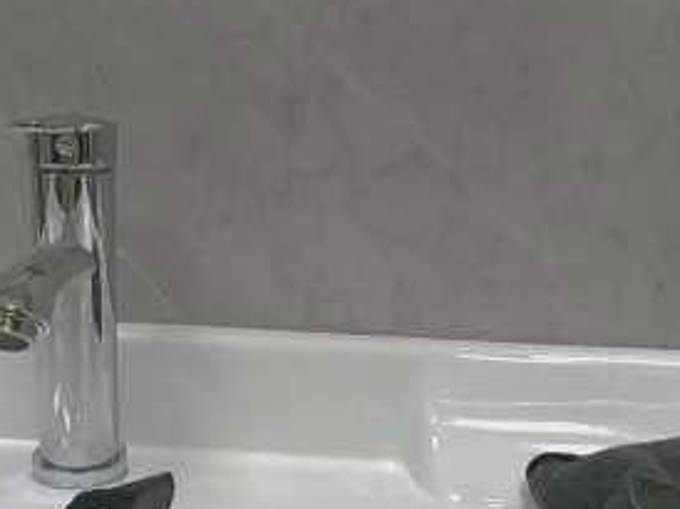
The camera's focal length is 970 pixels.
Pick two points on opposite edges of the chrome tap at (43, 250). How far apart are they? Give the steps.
True size ≈ 19.1 cm
Edge pixels: (40, 118), (51, 483)
Size in the image = √((51 − 40)² + (483 − 118)²) = 365 px
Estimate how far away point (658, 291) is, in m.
0.581
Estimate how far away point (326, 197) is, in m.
0.570
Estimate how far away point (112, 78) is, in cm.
55.7
